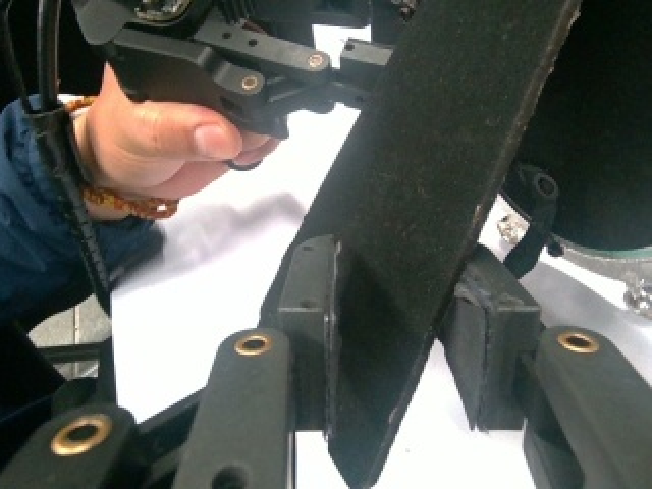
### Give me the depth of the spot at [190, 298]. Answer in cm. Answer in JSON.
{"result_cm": 25.7}

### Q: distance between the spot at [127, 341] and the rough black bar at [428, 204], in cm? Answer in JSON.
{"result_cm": 22.9}

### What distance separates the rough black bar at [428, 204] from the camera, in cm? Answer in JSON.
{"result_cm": 8.3}

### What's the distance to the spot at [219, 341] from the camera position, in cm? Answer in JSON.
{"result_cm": 22.5}

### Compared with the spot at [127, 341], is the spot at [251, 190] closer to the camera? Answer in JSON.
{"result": false}

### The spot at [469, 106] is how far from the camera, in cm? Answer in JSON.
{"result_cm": 7.9}

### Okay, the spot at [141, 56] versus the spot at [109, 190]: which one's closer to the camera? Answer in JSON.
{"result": "spot at [141, 56]"}

